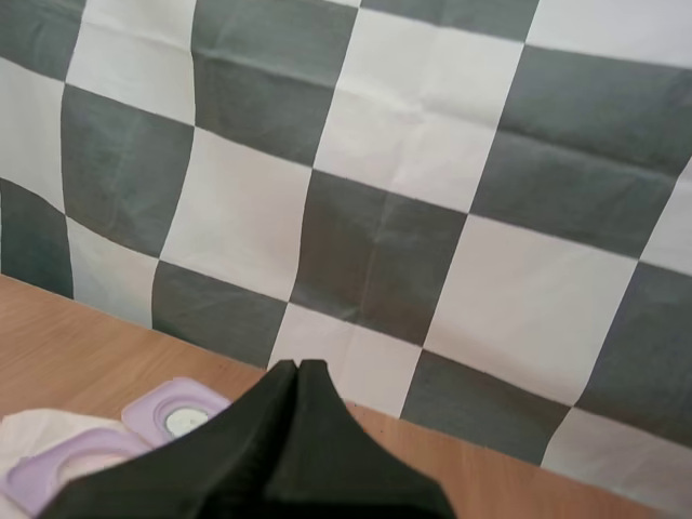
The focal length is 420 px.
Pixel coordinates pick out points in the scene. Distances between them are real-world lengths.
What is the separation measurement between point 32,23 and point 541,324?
0.637 meters

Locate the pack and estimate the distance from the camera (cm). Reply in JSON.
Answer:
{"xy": [26, 428], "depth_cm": 22.6}

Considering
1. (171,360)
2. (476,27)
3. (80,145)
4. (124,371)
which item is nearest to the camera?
(476,27)

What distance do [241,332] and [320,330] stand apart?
0.092m

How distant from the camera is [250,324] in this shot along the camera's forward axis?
0.478 meters

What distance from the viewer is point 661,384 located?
1.279 ft

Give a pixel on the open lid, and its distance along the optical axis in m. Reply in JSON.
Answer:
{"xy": [54, 456], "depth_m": 0.212}

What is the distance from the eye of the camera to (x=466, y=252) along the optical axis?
404mm

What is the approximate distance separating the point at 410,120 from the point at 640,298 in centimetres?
26.8

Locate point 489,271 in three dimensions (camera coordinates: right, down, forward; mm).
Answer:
(136, 8, 404)

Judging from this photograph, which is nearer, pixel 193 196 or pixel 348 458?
pixel 348 458

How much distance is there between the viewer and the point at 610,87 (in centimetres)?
35.1

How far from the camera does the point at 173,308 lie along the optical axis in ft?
1.606

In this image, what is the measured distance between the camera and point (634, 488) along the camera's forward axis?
429 millimetres

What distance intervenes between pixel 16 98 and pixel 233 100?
282 mm

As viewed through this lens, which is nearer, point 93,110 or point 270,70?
point 270,70

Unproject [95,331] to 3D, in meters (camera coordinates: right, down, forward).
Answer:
(-0.277, 0.074, 0.455)

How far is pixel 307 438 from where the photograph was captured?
71mm

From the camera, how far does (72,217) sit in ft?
1.666
